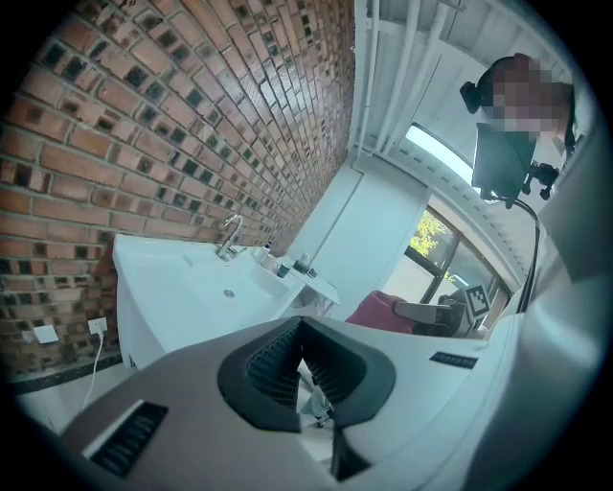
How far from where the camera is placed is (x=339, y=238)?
6.349ft

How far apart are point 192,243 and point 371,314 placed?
28.95 inches

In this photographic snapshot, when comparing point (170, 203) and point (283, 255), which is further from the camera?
point (283, 255)

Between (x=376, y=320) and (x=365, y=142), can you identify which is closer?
(x=376, y=320)

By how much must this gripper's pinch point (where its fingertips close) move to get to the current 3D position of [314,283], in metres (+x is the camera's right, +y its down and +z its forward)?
(0.134, 0.405, 1.456)

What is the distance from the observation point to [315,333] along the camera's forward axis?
0.273 feet

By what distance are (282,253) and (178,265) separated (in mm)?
1482

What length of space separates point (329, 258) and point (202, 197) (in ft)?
5.522

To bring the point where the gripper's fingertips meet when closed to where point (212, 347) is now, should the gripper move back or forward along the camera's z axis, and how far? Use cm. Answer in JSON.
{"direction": "back", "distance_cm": 5.4}

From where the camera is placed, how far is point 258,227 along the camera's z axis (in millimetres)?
1036

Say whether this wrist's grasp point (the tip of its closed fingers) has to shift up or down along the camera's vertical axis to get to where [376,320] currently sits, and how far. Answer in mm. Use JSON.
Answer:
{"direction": "down", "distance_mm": 98}

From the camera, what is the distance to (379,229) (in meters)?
1.844

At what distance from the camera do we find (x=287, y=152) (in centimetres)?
80.8

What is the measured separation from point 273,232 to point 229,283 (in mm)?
678

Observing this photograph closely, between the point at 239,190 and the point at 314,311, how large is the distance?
1422mm

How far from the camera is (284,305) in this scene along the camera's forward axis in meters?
0.671

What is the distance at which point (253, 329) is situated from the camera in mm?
83

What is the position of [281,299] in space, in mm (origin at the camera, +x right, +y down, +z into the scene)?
(-121, 335, 802)

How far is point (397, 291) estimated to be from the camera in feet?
6.640

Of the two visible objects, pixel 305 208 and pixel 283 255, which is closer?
pixel 305 208

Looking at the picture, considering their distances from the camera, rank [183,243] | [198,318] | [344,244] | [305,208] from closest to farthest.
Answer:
[198,318], [183,243], [305,208], [344,244]

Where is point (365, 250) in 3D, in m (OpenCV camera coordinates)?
(0.863, 0.116, 1.863)

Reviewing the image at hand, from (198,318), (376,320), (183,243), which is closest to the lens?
(376,320)

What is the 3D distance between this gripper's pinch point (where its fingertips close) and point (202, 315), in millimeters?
488

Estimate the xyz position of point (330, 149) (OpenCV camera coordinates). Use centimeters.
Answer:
(29.8, -95.3, 131.3)

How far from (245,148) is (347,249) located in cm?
169.5

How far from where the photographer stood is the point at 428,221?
1959 millimetres
